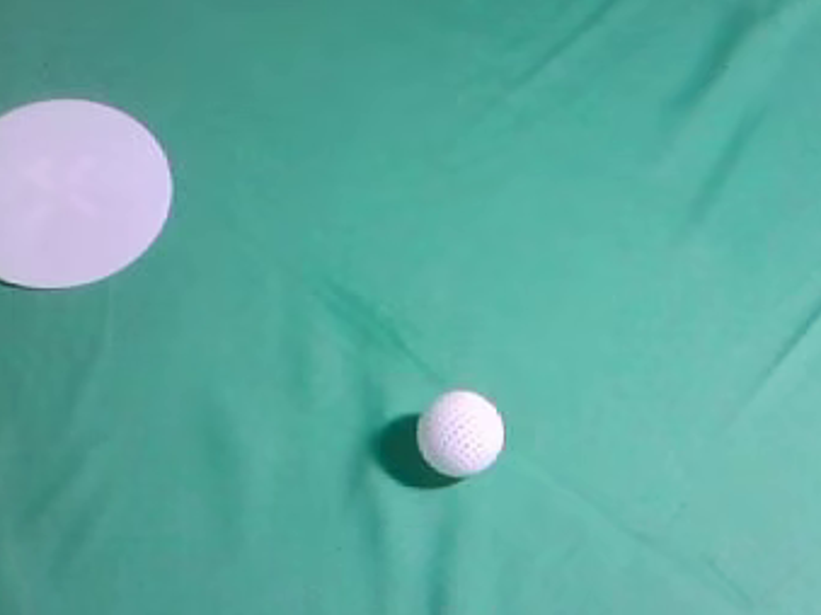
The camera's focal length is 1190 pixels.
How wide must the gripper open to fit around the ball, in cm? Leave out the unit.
4.2

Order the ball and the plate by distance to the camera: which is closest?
ball

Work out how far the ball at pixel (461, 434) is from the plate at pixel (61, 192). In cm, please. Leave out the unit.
28.2

